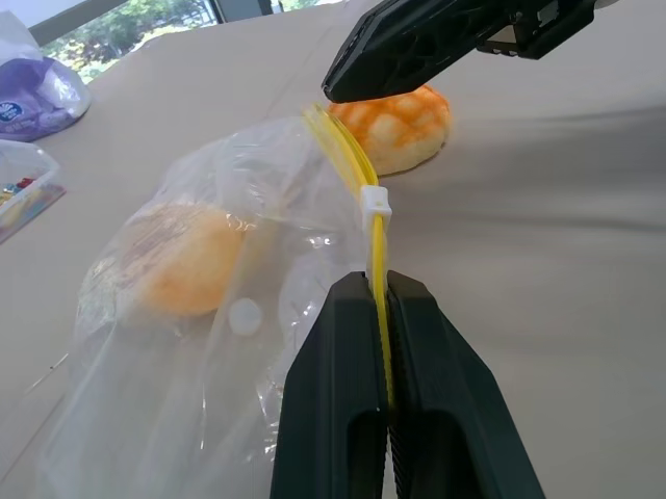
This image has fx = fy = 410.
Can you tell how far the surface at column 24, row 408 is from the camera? 20.7 centimetres from the camera.
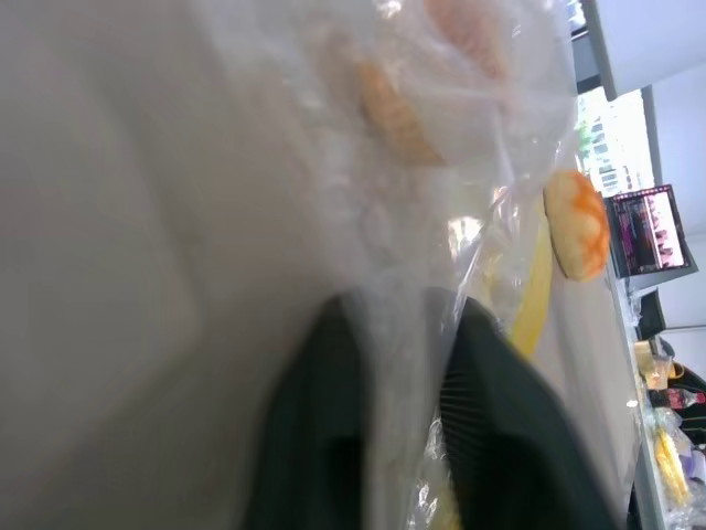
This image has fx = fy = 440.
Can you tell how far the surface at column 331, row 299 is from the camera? 8.6 centimetres from the camera.
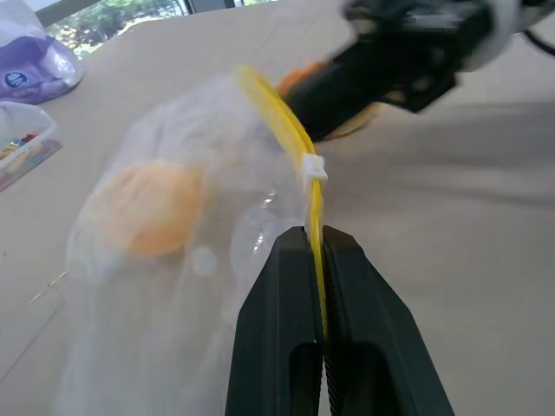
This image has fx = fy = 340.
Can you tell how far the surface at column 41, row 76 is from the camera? 48.7 centimetres from the camera.
